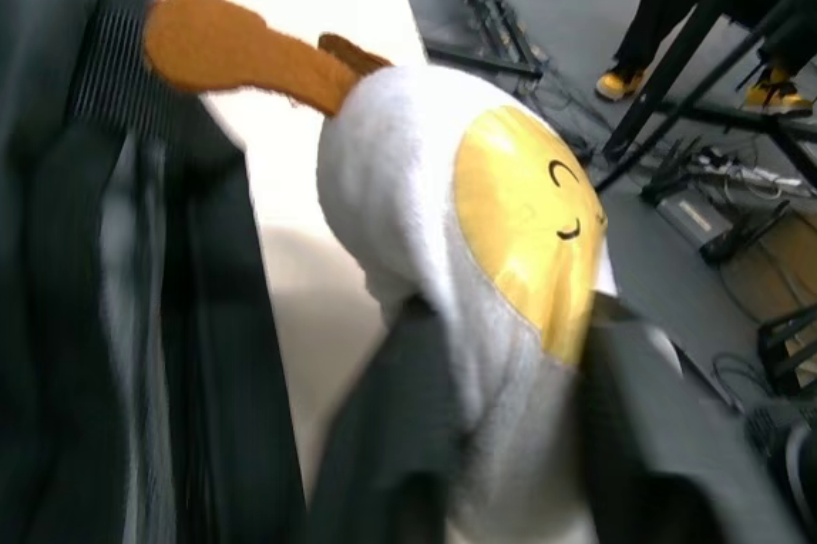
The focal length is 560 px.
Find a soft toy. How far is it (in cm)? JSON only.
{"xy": [459, 201], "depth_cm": 7.8}
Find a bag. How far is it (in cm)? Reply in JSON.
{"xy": [145, 464], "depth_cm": 9.8}
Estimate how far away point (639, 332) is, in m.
0.080
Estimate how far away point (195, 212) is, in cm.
13.3
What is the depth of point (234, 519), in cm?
10.7
